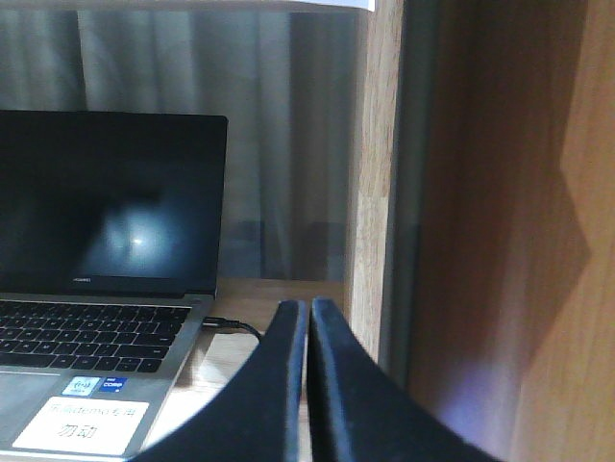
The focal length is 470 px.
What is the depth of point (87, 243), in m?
0.55
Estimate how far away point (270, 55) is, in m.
0.64
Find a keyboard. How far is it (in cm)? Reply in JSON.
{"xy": [62, 336], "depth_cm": 45.7}
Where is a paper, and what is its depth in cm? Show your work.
Position in the image: (69, 423)
Opposite edges: (30, 422), (136, 429)
Size in pixels = sqrt((136 - 30)^2 + (429 - 422)^2) = 106 px
Real size ≈ 7.9 cm
Distance from the camera = focal length * real size / size in pixels = 470 * 7.9 / 106 = 35.0 cm
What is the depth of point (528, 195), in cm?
41.1
